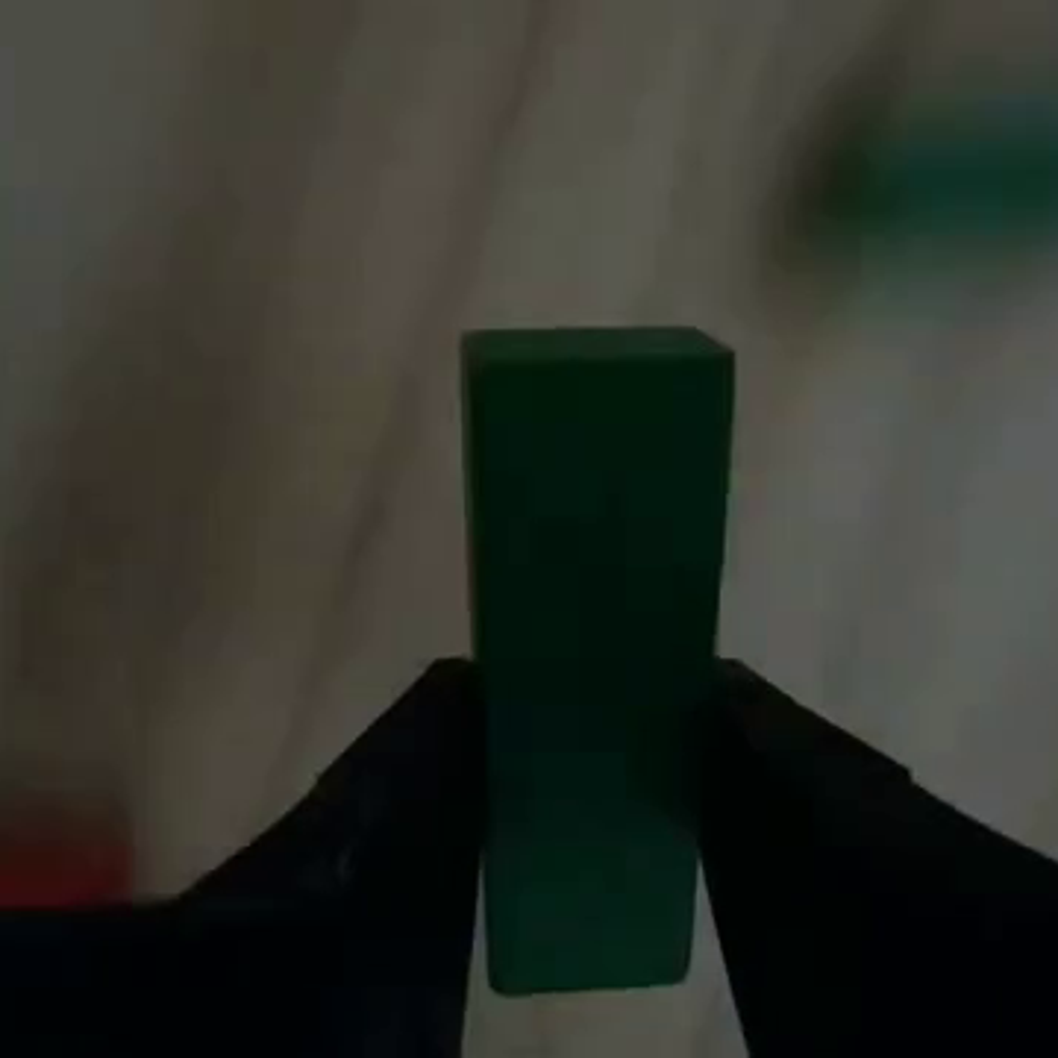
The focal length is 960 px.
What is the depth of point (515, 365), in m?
0.082
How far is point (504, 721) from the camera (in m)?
0.094
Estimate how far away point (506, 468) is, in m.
0.086
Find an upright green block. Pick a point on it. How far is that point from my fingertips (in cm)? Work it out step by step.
Where the fingertips would meet: pixel (587, 695), depth ≈ 10.9 cm
Upright green block: pixel (592, 653), depth ≈ 9.2 cm
Ahead = object depth - fingertip depth = 9.2 - 10.9 = -1.7 cm
Right of the fingertips ≈ -0.1 cm
Down from the fingertips ≈ -0.7 cm
Distance = sqrt(ahead^2 + right^2 + down^2) = sqrt((-1.7)^2 + (-0.1)^2 + (-0.7)^2) = 1.8 cm
